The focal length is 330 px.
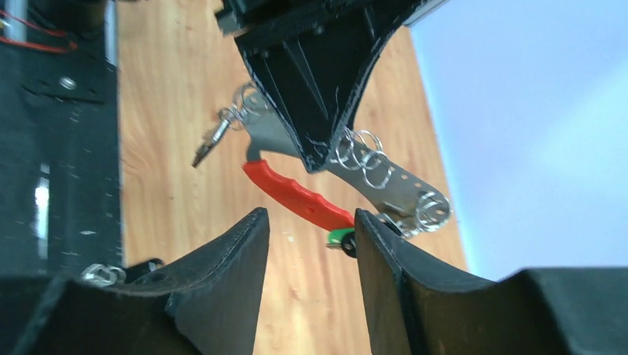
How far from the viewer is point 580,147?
2.081 ft

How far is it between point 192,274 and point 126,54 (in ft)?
1.33

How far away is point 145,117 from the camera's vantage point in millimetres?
385

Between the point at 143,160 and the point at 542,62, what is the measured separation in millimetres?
769

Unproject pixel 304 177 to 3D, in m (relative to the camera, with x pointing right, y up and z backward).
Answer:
(-0.014, 0.000, -0.519)

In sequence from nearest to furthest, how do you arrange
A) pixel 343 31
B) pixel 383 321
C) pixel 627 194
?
pixel 383 321 < pixel 343 31 < pixel 627 194

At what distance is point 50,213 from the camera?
30.5 cm

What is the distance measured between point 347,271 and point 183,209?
271 mm

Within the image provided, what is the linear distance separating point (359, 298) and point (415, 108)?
0.48 meters

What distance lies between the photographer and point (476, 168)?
782 mm

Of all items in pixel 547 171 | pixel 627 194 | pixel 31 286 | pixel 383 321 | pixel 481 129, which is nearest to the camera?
pixel 31 286

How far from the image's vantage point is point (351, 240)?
237mm

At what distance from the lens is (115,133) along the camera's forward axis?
1.179ft

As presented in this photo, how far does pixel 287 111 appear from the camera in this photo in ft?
0.58

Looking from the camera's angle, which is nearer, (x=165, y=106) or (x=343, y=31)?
(x=343, y=31)

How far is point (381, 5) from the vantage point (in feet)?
0.45

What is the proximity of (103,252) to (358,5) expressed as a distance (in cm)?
32.9

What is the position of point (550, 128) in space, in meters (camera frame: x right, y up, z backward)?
(0.484, 0.099, -0.670)

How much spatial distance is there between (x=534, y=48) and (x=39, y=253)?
88.6 cm

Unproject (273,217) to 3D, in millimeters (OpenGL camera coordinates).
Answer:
(-56, -56, -464)

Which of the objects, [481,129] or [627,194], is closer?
[627,194]

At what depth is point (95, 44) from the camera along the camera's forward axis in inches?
14.34

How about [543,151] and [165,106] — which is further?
[543,151]
